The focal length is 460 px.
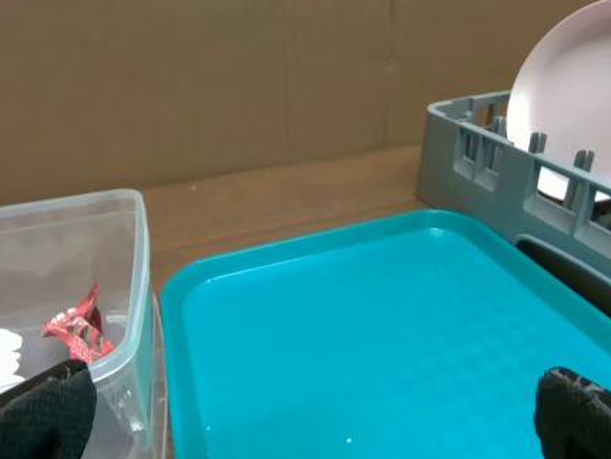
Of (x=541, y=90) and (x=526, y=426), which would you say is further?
(x=541, y=90)

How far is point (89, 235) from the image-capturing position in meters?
0.341

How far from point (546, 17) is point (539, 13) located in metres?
0.014

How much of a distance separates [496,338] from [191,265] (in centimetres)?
25.1

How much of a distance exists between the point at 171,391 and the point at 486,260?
28.2cm

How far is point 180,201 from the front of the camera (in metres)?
0.552

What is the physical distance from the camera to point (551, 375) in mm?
90

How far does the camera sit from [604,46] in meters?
0.416

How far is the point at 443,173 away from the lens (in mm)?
492

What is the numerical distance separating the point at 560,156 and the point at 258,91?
0.350 m

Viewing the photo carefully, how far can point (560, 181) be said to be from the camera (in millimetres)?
378

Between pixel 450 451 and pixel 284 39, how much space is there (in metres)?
0.473

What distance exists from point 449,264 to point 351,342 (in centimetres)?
13.0

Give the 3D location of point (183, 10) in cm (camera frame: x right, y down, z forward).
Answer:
(-13.5, -24.2, 51.0)

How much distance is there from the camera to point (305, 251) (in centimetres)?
43.0

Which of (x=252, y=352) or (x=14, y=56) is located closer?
(x=252, y=352)

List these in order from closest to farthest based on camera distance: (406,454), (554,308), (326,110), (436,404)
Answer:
(406,454) → (436,404) → (554,308) → (326,110)

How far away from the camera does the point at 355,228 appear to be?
1.457 ft

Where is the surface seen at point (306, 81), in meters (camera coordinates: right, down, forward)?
(0.002, -0.187, 0.585)

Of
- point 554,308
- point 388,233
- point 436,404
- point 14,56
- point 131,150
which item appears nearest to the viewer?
point 436,404

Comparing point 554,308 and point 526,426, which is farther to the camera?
point 554,308

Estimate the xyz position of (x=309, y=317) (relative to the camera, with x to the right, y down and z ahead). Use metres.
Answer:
(0.003, 0.068, 0.360)

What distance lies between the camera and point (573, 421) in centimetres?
8.2
